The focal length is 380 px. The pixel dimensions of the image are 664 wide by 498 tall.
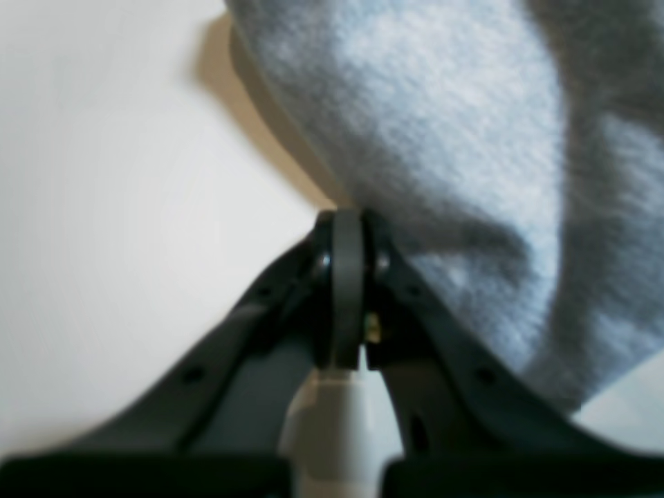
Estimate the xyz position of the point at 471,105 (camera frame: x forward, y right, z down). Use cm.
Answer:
(11.3, 4.2, -4.4)

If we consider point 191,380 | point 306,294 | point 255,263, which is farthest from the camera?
point 255,263

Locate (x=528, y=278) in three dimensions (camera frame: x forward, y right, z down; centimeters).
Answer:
(11.4, 6.1, 0.9)

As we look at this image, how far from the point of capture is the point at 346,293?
96 mm

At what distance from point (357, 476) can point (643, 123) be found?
14.6cm

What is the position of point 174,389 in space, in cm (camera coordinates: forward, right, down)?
(6.2, -2.6, 2.3)

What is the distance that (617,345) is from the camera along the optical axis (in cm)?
11.1

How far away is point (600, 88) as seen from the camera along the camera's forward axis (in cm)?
11.3

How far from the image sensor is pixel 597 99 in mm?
113

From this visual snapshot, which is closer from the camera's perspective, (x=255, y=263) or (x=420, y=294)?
(x=420, y=294)

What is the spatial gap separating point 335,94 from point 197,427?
0.09 meters

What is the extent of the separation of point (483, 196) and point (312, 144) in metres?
0.06

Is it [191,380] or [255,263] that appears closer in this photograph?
[191,380]

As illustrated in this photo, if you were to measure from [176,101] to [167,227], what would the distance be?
0.139 feet

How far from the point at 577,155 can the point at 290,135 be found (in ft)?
0.30

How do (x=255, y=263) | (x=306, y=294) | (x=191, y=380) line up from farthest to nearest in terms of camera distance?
(x=255, y=263)
(x=306, y=294)
(x=191, y=380)

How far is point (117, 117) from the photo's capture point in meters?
0.13

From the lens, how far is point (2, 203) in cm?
12.3

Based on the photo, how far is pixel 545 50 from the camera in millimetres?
116

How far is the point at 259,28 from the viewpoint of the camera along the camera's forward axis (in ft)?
0.35

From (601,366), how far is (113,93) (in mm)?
178

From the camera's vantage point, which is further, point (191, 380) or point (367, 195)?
point (367, 195)

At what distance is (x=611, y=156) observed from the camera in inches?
4.35
